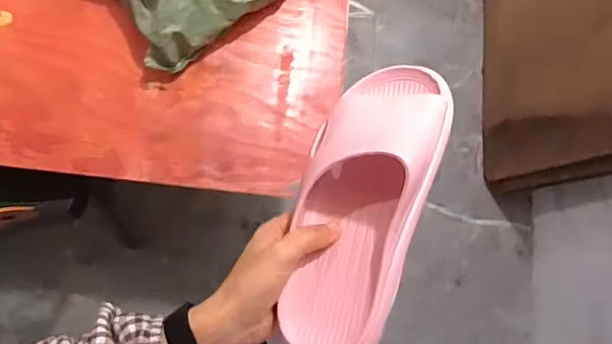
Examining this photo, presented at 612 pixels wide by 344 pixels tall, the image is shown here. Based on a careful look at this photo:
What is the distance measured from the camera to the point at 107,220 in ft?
4.096

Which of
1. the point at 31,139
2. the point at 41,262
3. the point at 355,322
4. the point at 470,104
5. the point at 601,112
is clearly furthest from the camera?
the point at 470,104

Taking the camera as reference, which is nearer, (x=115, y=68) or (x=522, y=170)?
(x=115, y=68)

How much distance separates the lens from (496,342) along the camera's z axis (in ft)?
4.867

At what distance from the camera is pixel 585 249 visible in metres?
1.301

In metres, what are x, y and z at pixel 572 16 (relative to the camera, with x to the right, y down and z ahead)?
(0.579, -0.343, 1.213)

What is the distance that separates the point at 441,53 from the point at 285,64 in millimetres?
708

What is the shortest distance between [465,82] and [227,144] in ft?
3.027

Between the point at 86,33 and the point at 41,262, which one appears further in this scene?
the point at 41,262

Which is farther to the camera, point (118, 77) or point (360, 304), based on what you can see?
point (118, 77)

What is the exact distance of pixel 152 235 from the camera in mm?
1305

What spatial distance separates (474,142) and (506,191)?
0.585ft

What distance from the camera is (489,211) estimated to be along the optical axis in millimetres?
1556

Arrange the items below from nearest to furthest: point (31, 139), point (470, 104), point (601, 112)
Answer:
1. point (31, 139)
2. point (601, 112)
3. point (470, 104)

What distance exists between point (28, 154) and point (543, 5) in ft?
3.951

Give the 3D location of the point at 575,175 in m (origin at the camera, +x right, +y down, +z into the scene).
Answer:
(0.634, 0.010, 1.307)

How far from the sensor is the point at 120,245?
4.209 ft

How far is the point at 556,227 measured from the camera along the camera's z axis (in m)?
1.411

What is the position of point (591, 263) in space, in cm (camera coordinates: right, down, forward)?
(66.0, 21.6, 128.2)

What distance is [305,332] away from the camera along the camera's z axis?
382 mm

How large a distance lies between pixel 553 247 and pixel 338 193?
3.821 feet

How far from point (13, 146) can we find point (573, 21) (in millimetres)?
1194

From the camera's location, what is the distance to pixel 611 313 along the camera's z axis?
1213mm
